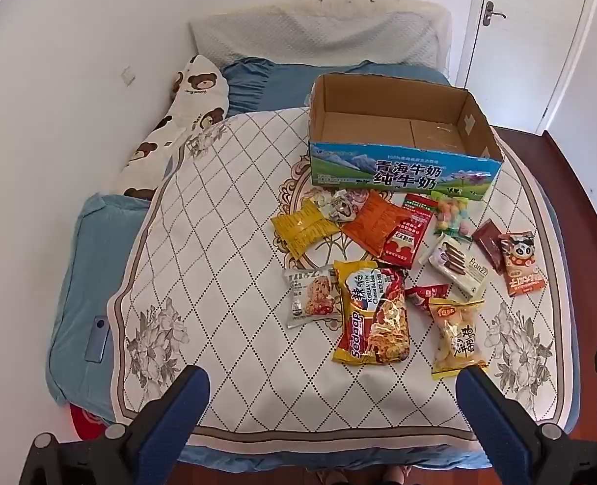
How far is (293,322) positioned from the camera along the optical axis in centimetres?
45.6

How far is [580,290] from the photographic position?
107.3 cm

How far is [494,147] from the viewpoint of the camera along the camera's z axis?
1.442 feet

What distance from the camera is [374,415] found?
404 millimetres

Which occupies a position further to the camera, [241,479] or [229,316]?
[241,479]

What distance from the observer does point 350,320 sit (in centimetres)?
43.1

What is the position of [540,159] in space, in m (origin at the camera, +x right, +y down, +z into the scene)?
(1.751, -0.693, 1.643)

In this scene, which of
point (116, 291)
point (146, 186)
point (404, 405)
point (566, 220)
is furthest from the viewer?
point (566, 220)

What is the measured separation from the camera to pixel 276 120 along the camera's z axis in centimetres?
66.8

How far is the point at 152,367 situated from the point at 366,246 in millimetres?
431

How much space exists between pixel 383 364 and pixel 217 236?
0.36m

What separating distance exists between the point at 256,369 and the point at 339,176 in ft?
1.15

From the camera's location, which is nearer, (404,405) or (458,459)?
(404,405)

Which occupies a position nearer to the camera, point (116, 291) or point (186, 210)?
point (186, 210)

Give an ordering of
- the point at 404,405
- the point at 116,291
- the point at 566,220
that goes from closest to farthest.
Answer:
the point at 404,405 < the point at 116,291 < the point at 566,220

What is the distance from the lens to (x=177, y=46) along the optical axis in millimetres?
1395

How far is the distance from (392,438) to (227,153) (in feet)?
2.14

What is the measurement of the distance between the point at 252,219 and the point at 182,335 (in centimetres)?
24.2

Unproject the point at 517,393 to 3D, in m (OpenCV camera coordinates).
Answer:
(0.346, 0.233, 0.338)

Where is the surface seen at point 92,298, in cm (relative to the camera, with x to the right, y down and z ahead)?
(-68.3, 15.7, 80.5)

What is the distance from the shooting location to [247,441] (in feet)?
1.35

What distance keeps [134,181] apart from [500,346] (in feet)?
4.15

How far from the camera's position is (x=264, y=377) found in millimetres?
427
